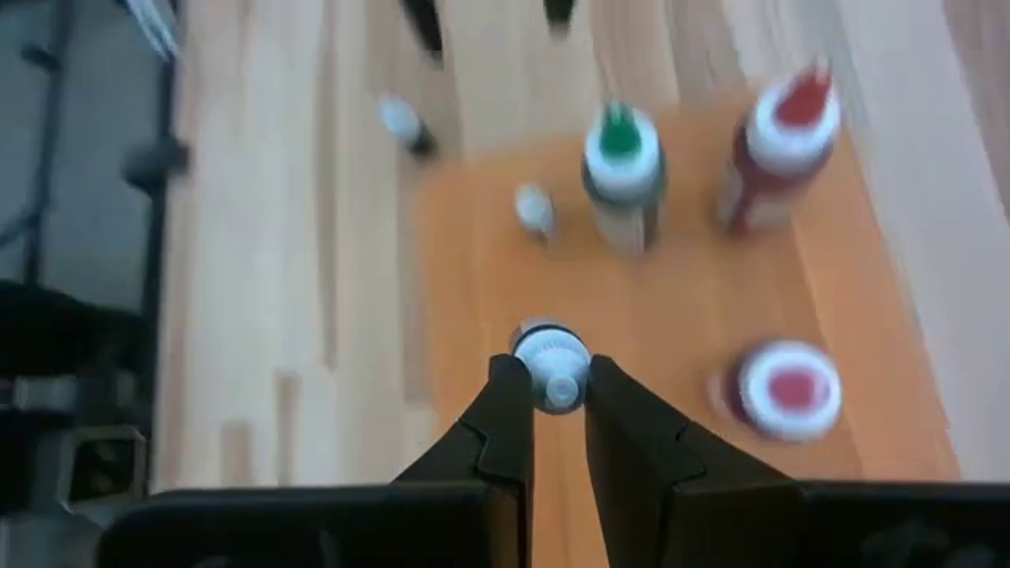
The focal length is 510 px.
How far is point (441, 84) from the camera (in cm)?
33.4
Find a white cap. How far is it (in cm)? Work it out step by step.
Position in the image: (791, 365)
Edge pixels: (790, 341), (790, 440)
Apparent size = 440 - 341 = 99 px
Actual size ~ 3.2 cm
Depth = focal length * actual size / apparent size = 510 * 3.2 / 99 = 16.5 cm
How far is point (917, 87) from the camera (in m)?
0.26
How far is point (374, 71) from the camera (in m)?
0.35
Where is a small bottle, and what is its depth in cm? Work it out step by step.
Position in the image: (786, 134)
Edge pixels: (742, 125), (815, 175)
Apparent size = sqrt((815 - 742)**2 + (175 - 125)**2) = 88 px
Actual size ~ 3.3 cm
Depth = focal length * actual size / apparent size = 510 * 3.3 / 88 = 19.1 cm
